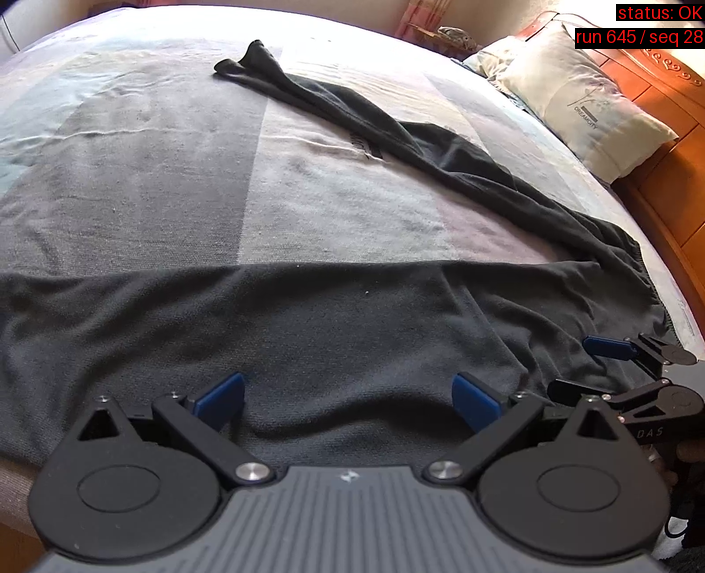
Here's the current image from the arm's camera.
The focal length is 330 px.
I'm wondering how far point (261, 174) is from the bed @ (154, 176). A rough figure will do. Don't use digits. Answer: nine centimetres
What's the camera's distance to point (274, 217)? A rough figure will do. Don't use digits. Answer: twenty-two centimetres
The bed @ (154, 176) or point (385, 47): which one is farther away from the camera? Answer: point (385, 47)
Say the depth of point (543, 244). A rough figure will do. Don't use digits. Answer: thirty-four centimetres
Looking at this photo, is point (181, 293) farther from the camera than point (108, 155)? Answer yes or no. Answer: no
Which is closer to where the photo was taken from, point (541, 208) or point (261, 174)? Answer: point (261, 174)
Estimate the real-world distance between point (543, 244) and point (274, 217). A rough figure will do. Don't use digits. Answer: thirty-one centimetres
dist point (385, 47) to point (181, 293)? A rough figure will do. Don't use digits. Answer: one hundred four centimetres
